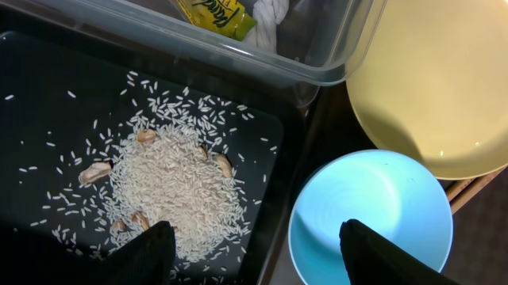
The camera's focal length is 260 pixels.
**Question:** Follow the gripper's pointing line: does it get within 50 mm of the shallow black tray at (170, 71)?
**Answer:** no

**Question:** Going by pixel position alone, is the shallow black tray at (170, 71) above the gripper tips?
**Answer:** yes

